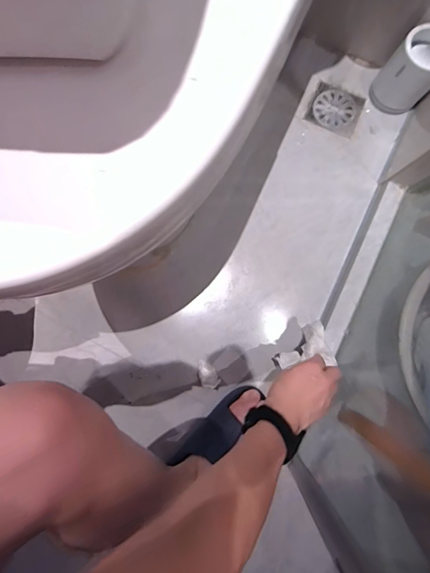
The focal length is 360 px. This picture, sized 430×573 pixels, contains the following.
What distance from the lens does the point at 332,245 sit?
67.3 centimetres

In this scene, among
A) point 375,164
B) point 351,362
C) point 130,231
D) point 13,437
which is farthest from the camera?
point 375,164

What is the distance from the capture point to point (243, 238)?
0.682 m

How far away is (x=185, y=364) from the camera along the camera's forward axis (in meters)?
0.673

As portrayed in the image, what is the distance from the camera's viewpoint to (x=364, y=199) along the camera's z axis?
693mm

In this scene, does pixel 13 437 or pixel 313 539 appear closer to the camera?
pixel 13 437

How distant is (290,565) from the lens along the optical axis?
659mm

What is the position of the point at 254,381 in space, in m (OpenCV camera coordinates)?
(0.067, 0.161, 0.669)

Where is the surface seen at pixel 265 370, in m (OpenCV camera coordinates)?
(0.087, 0.144, 0.675)

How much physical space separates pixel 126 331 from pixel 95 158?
47.8cm

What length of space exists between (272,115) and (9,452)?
0.689 meters

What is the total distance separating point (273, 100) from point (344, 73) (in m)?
0.173

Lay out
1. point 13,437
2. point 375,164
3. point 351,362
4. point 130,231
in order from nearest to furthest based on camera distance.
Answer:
point 130,231 < point 13,437 < point 351,362 < point 375,164

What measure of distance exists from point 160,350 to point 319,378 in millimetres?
289

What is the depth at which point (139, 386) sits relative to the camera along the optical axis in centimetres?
66.8

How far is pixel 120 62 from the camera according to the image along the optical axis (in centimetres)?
23.1

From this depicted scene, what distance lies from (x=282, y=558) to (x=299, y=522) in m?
0.065

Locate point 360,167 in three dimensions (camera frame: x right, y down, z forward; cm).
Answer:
(28.9, -24.2, 71.3)

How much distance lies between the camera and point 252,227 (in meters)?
0.684

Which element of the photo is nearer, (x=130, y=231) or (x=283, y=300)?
(x=130, y=231)

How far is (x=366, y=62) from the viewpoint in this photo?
28.60 inches

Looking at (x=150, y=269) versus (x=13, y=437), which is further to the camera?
(x=150, y=269)

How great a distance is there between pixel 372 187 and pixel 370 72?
260 mm
